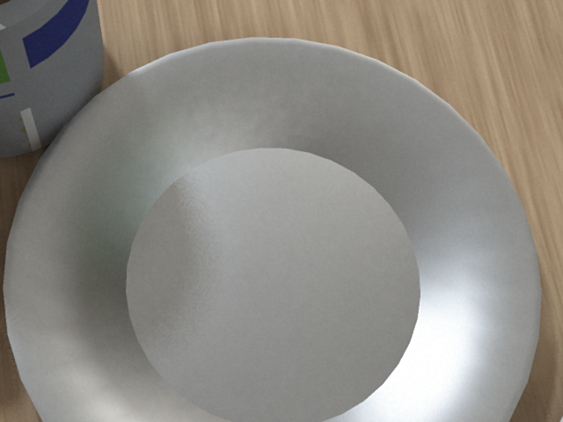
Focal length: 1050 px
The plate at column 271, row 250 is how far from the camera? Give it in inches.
14.9 inches
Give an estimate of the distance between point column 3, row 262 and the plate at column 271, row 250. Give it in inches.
3.8 inches
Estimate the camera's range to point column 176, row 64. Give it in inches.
15.3 inches
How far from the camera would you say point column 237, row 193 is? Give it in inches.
15.2 inches
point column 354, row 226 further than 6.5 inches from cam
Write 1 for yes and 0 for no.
1
